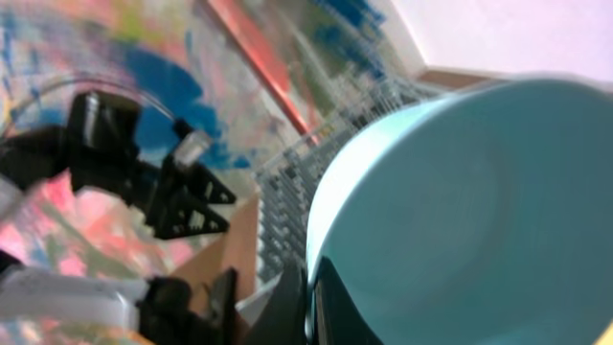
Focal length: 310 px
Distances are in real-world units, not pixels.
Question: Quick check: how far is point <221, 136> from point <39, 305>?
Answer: 0.64m

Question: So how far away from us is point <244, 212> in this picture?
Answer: 1.01m

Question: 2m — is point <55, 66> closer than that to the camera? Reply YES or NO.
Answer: YES

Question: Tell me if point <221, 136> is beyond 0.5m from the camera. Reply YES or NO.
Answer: YES

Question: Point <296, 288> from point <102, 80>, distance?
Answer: 1.04m

